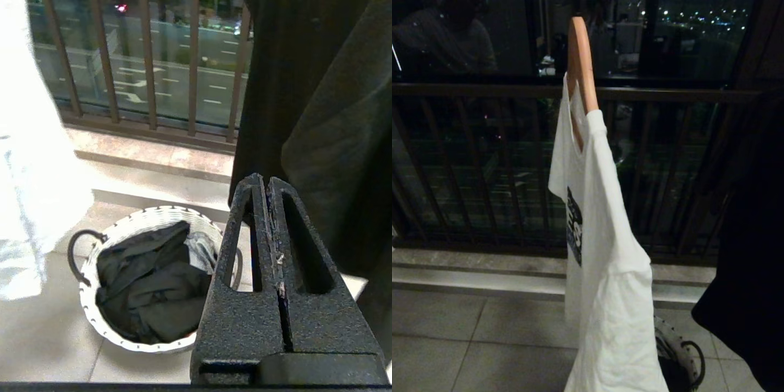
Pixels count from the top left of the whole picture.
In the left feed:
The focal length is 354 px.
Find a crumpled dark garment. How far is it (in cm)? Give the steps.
Location: (146, 288)
Edge pixels: (100, 310), (199, 269)
Size in pixels = sqrt((199 - 100)^2 + (310 - 269)^2) = 107 px
Actual size ≈ 25.4 cm
Distance from the camera = focal length * actual size / size in pixels = 354 * 25.4 / 107 = 84.0 cm
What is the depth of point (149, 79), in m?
1.01
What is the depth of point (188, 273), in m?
0.86
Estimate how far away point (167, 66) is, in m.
1.01
